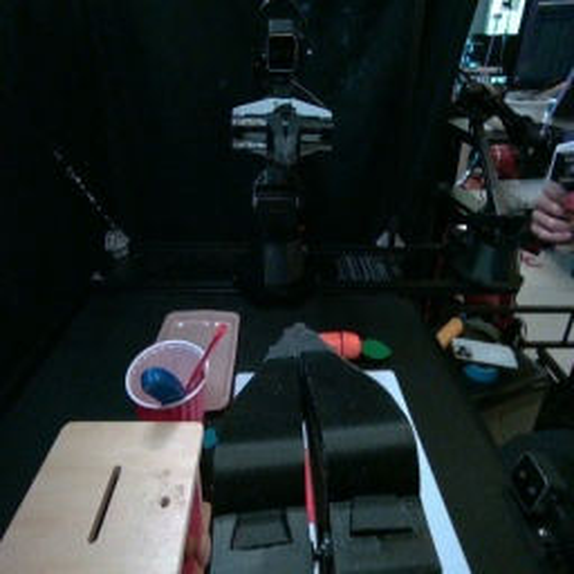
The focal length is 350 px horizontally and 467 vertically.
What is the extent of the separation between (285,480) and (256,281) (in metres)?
0.600

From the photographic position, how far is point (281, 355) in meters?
0.118

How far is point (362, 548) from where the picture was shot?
66 mm

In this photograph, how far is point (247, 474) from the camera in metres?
0.070

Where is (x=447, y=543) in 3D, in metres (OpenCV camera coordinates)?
(0.030, 0.036, 0.065)

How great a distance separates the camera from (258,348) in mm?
554

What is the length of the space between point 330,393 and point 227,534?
36mm

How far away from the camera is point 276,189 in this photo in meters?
0.563

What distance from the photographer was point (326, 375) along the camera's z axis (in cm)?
10.0

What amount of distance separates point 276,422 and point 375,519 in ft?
0.084

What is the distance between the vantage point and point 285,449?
7.3cm

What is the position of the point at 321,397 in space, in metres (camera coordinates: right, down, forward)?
(0.009, 0.021, 0.091)

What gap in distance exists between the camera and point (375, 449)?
0.072 meters

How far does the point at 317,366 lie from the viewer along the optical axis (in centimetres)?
10.7

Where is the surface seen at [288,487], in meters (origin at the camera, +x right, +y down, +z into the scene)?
(0.000, 0.031, 0.072)
